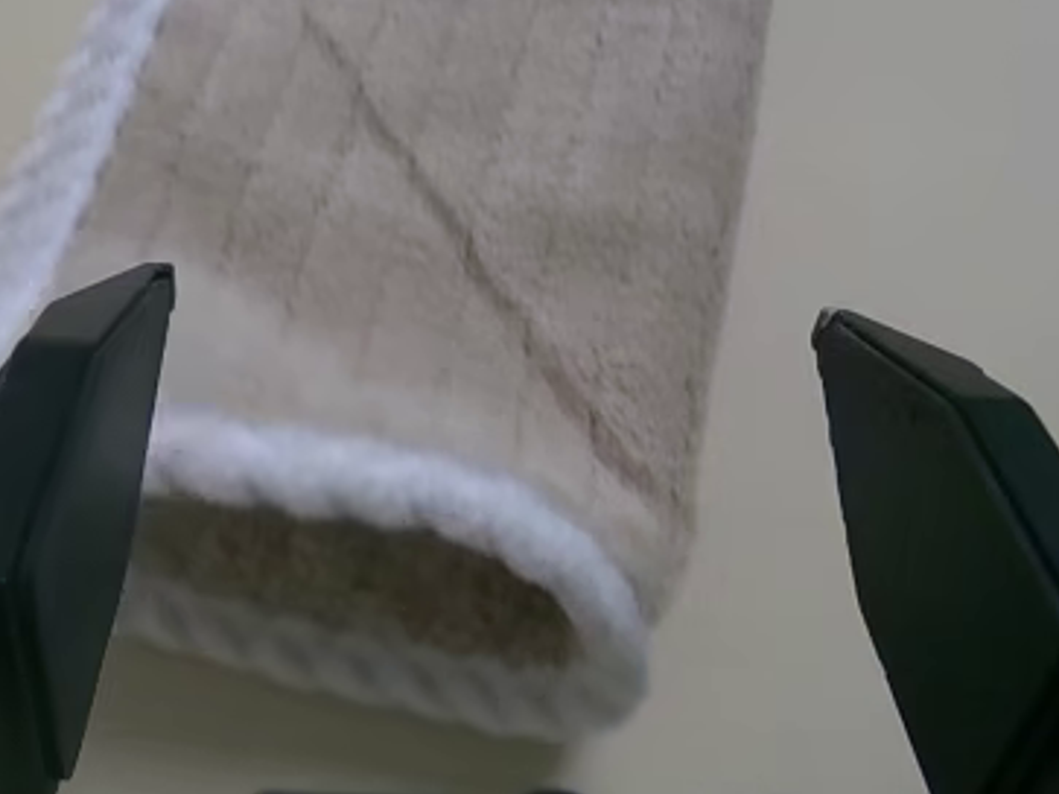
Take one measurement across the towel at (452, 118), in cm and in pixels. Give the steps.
True size ≈ 12.2 cm
Endpoints: (71, 61), (746, 162)
Size in the image = √((746 − 71)² + (162 − 61)²) = 683 px
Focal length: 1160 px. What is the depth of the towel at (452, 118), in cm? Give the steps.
Distance from the camera = focal length × true size ÷ size in the image = 1160 × 12.2 ÷ 683 = 20.7 cm
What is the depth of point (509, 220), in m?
0.190
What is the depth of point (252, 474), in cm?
13.2
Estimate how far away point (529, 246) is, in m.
0.187
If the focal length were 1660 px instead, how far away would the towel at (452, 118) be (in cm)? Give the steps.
Distance from the camera = focal length × true size ÷ size in the image = 1660 × 12.2 ÷ 683 = 29.7 cm
